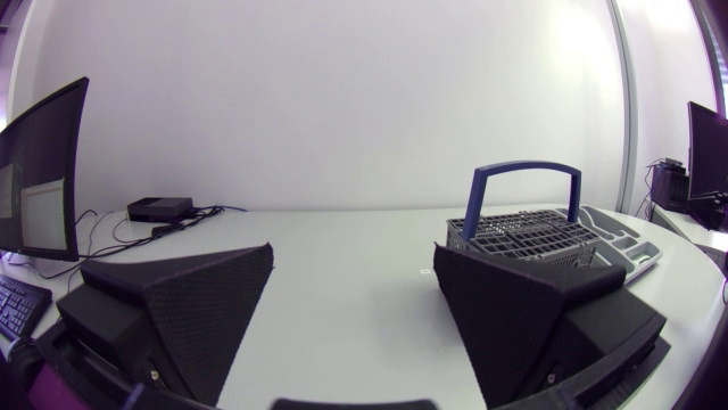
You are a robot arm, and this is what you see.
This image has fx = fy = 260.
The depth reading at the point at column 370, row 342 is two hundred eighty millimetres.
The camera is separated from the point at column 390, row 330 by two hundred ninety-nine millimetres.
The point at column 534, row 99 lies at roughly seven hundred forty-six millimetres from the camera.
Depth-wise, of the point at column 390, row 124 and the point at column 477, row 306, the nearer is the point at column 477, row 306.
